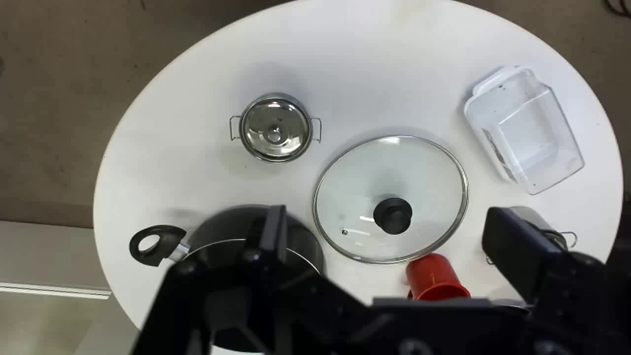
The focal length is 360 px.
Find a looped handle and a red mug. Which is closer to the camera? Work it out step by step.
Looped handle: pixel (171, 233), depth ≈ 49.5 cm
Red mug: pixel (432, 279), depth ≈ 60.3 cm
Comparison: 49.5 < 60.3
Answer: looped handle
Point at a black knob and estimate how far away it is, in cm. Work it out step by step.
Location: (393, 210)
Edges: (373, 216), (411, 216)
Apparent span = 411 - 373 = 38 px
Actual span ≈ 6.3 cm
Depth = focal length × actual span / apparent span = 360 × 6.3 / 38 = 59.7 cm
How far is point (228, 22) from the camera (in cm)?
116.4
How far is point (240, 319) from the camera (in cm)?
11.4
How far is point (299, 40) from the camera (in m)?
0.480
